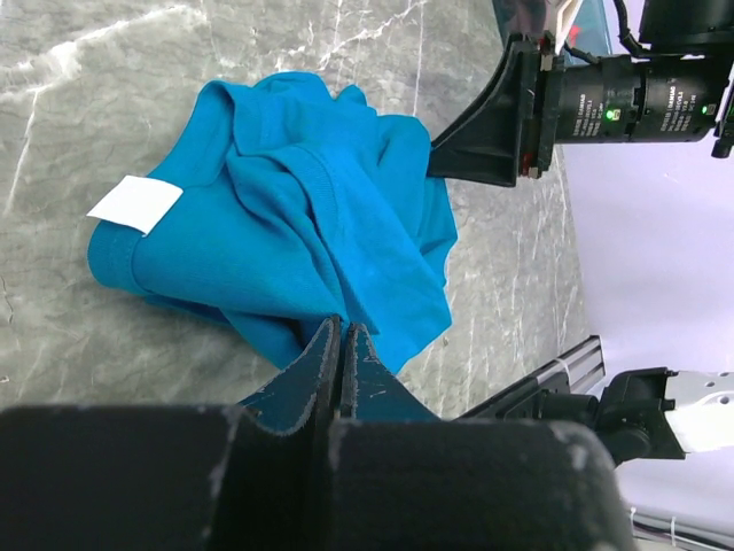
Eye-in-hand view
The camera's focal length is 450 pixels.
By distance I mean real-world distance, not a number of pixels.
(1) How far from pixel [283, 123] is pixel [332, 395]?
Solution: About 7.5 in
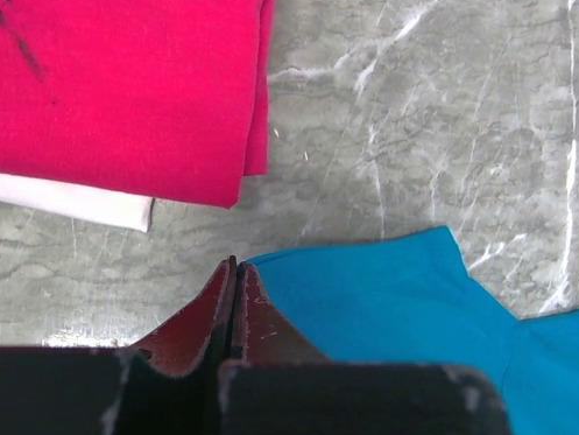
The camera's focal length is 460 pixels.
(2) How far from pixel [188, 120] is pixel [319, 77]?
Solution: About 4.2 in
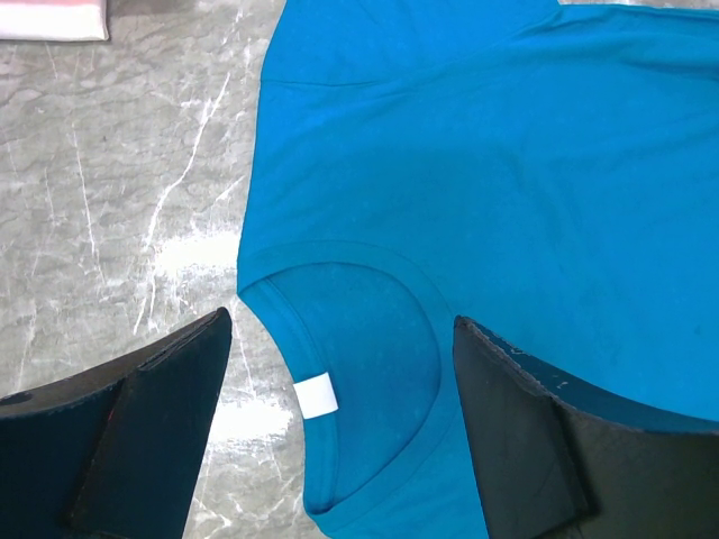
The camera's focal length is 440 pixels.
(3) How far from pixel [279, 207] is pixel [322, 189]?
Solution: About 1.3 in
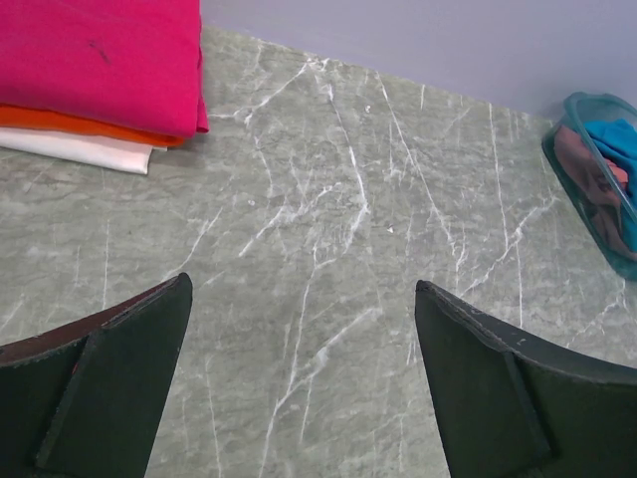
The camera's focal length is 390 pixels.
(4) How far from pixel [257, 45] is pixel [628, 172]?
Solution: About 23.7 in
